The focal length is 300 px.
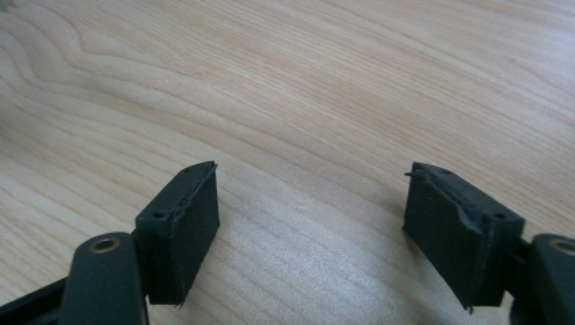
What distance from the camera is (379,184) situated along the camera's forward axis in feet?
0.368

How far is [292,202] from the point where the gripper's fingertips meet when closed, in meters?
0.011

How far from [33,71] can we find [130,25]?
0.053m

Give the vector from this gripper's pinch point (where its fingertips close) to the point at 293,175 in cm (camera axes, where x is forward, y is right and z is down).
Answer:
(0.2, -0.6, -0.1)

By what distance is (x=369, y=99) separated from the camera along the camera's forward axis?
0.437ft

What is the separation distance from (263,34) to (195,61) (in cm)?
3.9

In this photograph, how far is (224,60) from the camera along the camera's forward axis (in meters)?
0.147

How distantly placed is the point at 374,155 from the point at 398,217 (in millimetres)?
26

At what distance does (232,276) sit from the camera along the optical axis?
0.317 ft

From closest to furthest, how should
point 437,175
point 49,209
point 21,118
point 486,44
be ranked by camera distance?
point 437,175, point 49,209, point 21,118, point 486,44

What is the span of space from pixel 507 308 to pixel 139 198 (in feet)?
0.402

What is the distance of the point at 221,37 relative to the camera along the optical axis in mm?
155

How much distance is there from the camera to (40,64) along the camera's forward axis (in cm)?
14.7

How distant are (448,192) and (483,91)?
0.302 ft

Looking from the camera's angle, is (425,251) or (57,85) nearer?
(425,251)

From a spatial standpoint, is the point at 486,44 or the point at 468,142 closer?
the point at 468,142

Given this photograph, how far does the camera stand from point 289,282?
96 millimetres

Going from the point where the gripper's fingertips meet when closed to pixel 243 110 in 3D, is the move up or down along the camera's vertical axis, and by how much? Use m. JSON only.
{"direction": "up", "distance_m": 0.030}

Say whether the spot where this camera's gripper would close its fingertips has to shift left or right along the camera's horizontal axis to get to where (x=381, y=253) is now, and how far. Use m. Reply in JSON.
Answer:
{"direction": "right", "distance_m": 0.023}

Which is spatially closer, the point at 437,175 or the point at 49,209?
the point at 437,175

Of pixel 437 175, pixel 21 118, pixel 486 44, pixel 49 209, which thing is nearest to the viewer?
pixel 437 175

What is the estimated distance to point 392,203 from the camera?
0.356ft

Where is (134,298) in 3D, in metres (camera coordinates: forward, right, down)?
(0.047, -0.024, 0.022)

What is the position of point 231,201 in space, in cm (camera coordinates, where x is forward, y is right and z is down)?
(11.0, -2.1, 1.5)

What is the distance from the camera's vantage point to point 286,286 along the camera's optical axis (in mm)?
95

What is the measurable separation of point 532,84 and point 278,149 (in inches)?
4.86

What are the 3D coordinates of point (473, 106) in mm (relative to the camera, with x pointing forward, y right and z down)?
(131, 84, -25)
